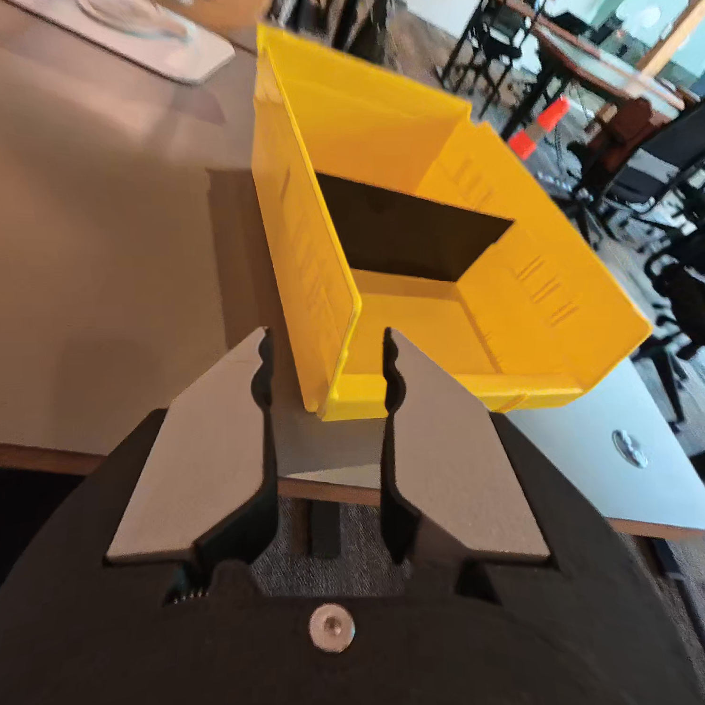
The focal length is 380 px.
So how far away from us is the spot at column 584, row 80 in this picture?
2363 mm
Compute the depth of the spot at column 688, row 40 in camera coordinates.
4808 mm
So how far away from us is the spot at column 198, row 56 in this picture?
451 mm
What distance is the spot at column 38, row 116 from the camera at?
291 mm
